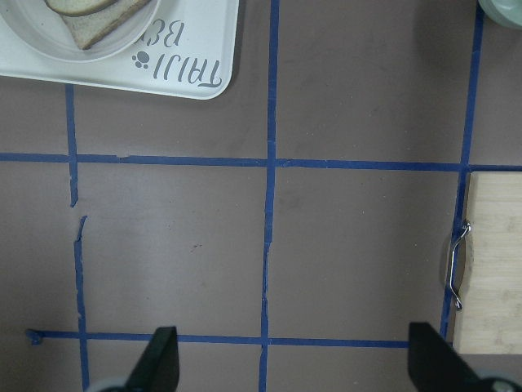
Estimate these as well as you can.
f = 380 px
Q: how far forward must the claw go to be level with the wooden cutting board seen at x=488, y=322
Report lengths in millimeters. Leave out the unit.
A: 310
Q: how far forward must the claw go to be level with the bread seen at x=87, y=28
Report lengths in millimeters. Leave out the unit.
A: 301
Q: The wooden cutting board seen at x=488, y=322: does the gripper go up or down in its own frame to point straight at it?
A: down
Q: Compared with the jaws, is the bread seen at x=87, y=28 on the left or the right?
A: left
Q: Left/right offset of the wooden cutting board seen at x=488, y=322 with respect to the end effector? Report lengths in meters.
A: right by 0.275
